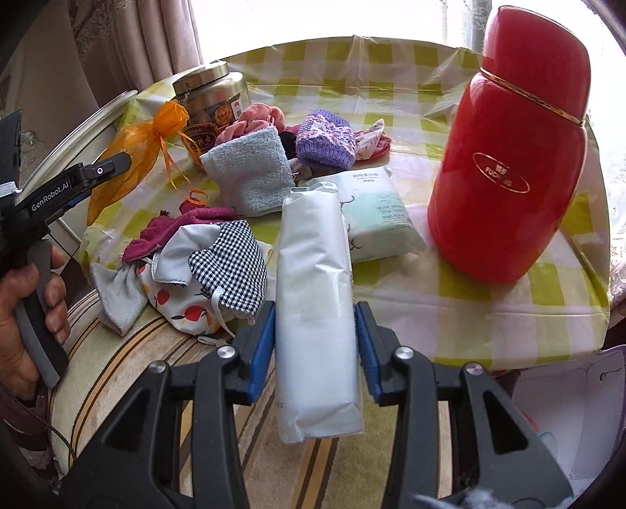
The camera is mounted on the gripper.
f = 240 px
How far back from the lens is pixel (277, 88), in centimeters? Roughly 50.4cm.
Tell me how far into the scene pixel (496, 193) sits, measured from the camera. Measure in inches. Somewhere near 5.0in.
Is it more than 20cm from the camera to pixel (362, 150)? Yes
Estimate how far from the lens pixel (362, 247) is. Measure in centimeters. 20.0cm from the camera.
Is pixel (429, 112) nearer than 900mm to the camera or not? Yes
